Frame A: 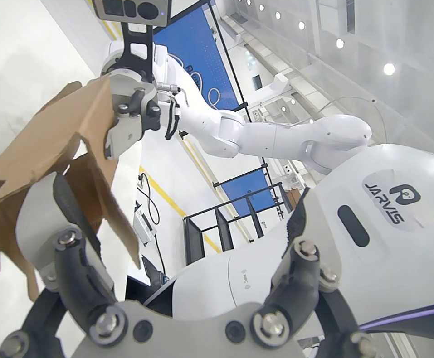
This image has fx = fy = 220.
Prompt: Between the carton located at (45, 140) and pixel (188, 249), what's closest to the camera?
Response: The carton located at (45, 140).

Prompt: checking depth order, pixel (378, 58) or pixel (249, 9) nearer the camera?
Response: Pixel (378, 58).

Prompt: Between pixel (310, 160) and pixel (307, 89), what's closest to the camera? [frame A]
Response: Pixel (310, 160).

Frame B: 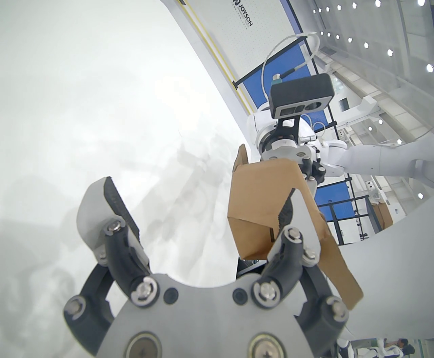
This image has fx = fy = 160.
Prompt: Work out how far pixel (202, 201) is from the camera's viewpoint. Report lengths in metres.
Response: 0.35 m.

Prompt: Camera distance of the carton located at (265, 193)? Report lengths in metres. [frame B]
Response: 0.17 m.

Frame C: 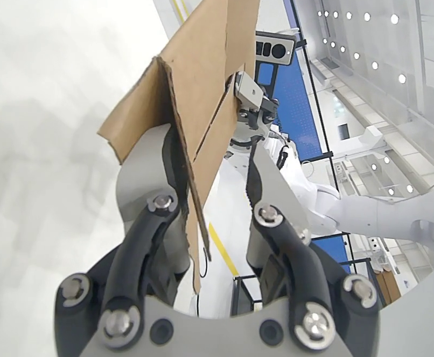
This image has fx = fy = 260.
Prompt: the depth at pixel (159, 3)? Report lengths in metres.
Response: 2.23 m.

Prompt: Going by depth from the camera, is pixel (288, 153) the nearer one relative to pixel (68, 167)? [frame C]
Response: No.

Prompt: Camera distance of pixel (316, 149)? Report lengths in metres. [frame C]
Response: 3.29 m.

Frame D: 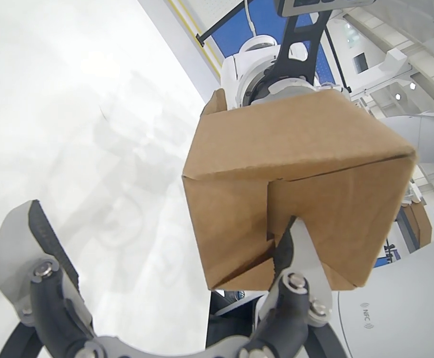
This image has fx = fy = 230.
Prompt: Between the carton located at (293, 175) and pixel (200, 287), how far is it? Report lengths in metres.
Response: 0.32 m.

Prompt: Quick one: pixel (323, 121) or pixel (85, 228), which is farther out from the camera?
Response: Pixel (85, 228).

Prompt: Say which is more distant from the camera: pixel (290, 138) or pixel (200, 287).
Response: Pixel (200, 287).

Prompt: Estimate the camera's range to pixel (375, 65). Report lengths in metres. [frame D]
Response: 5.19 m.

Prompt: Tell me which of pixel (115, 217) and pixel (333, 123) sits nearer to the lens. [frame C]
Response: Pixel (115, 217).

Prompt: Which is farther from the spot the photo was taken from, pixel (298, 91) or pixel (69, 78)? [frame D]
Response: Pixel (69, 78).

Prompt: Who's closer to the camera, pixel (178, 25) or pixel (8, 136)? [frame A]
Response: Pixel (8, 136).

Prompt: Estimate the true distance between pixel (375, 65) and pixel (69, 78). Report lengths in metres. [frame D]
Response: 6.30 m.

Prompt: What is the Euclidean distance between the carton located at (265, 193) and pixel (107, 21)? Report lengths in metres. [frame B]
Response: 0.40 m.

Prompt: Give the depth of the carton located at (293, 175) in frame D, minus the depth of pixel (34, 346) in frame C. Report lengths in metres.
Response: -0.11 m.

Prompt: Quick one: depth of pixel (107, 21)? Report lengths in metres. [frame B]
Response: 0.27 m.

